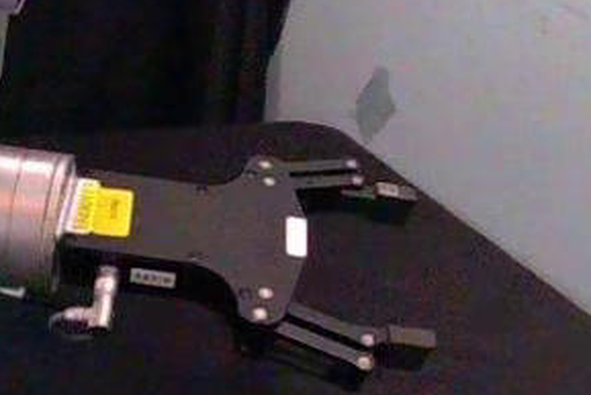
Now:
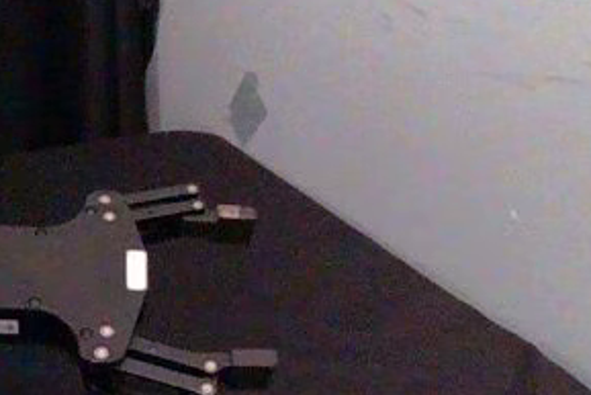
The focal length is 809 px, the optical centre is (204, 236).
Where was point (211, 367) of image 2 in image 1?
[369, 341]
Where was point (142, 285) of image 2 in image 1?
[301, 252]
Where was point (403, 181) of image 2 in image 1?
[541, 188]
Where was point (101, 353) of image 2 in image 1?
[259, 313]
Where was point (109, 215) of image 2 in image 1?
[269, 181]
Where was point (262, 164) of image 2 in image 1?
[385, 162]
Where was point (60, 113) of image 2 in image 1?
[180, 96]
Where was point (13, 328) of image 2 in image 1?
[169, 281]
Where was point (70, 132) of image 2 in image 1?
[188, 115]
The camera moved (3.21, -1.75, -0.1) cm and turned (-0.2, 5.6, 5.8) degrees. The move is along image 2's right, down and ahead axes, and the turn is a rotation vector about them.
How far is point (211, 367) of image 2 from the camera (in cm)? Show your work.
Same point in image 1: (369, 341)
Lens distortion: small
With the camera's turn undone = (369, 341) rotated by (0.2, -5.6, -5.8) degrees = (297, 324)
Shift in x = 297 - 211 = 86 px
Pixels from centre = 297 - 204 = 93 px
Depth = (focal length * move right - pixels from centre * move ahead) / shift = (809 * 3.21 - 93 * (-0.1)) / 86 = (2596.89 - (-9.3)) / 86 = 2606.19 / 86 = 30.3 cm
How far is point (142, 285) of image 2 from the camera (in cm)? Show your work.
Same point in image 1: (301, 252)
Lens distortion: small
With the camera's turn undone = (301, 252) rotated by (0.2, -5.6, -5.8) degrees = (223, 243)
Shift in x = 223 - 142 = 81 px
Pixels from centre = 223 - 204 = 19 px
Depth = (focal length * move right - pixels from centre * move ahead) / shift = (809 * 3.21 - 19 * (-0.1)) / 81 = (2596.89 - (-1.9)) / 81 = 2598.79 / 81 = 32.1 cm
